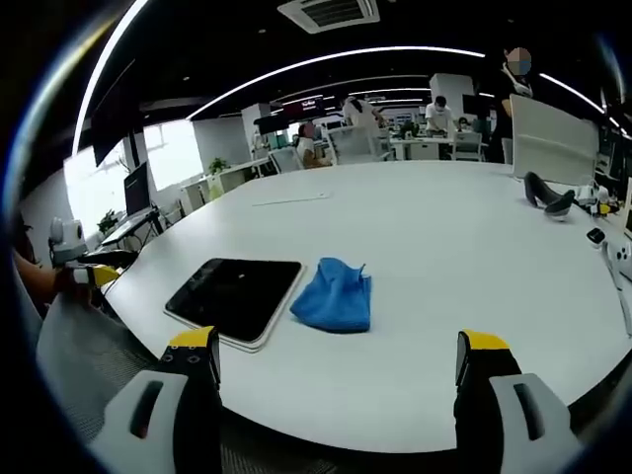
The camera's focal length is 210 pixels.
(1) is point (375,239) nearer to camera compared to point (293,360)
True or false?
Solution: False
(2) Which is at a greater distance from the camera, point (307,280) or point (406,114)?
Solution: point (406,114)
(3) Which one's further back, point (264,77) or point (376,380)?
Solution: point (264,77)
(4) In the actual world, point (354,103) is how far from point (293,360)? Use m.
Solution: 2.503
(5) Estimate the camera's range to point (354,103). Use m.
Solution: 1.997
